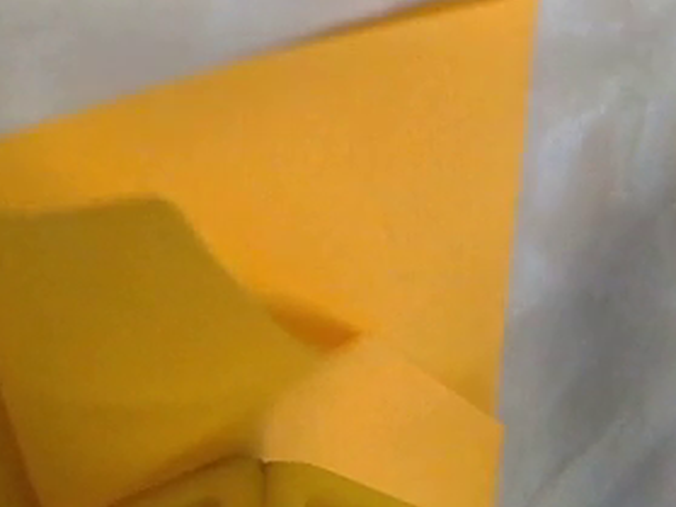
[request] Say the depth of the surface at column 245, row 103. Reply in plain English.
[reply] From where the picture was taken, the surface at column 245, row 103 is about 81 mm away.
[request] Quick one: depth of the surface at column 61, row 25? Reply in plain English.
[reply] The distance from the camera to the surface at column 61, row 25 is 65 mm.
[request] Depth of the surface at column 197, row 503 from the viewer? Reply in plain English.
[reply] The depth of the surface at column 197, row 503 is 83 mm.
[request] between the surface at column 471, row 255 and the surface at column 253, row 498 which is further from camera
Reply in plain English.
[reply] Looking at the surface at column 471, row 255 and the surface at column 253, row 498, the one further back is the surface at column 471, row 255.
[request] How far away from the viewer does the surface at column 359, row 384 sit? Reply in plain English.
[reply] Relative to the camera, the surface at column 359, row 384 sits at a depth of 104 mm.
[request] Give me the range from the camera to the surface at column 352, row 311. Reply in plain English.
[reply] The scene depth at the surface at column 352, row 311 is 102 mm.
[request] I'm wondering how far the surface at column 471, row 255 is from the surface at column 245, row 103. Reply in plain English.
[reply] The actual distance between the surface at column 245, row 103 and the surface at column 471, row 255 is close to 47 mm.
